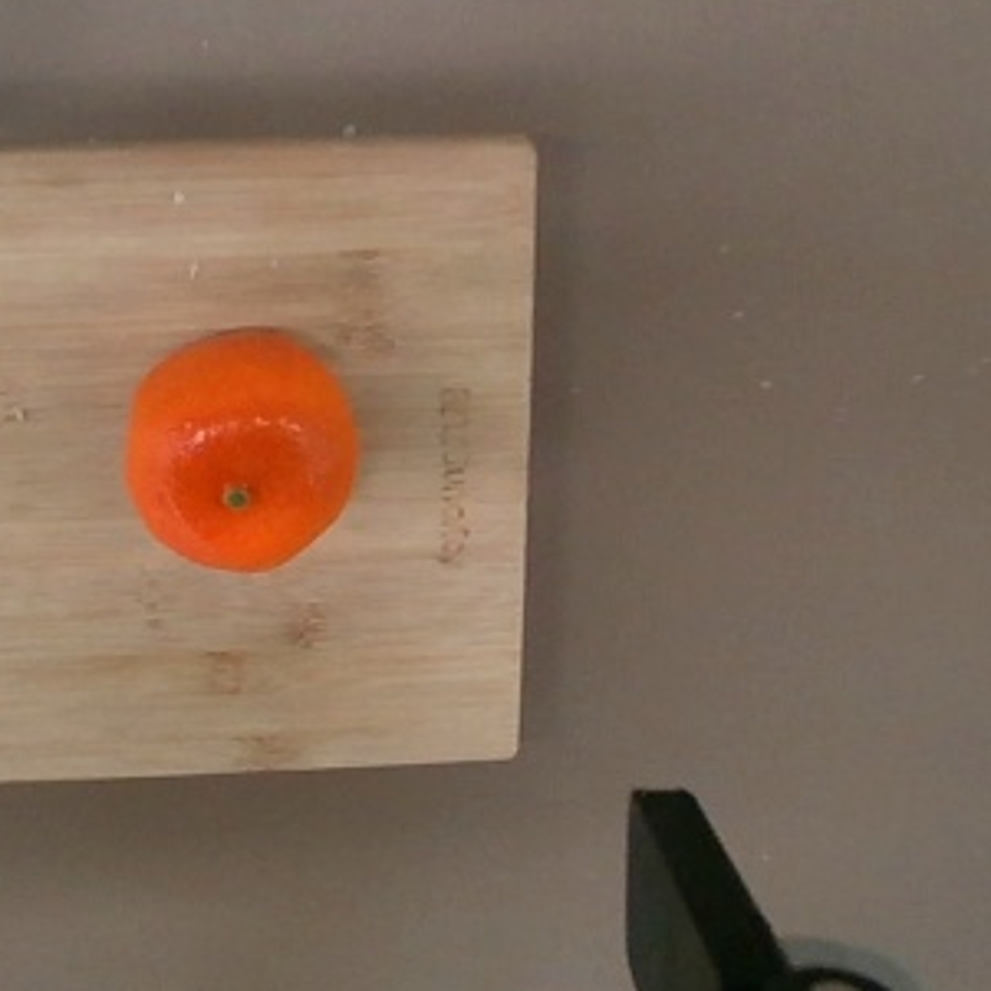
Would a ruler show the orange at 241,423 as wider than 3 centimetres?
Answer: yes
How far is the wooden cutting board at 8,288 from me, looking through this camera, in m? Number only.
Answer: 0.418
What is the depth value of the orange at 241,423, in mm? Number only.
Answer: 378
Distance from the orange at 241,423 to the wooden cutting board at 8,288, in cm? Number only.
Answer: 9.8
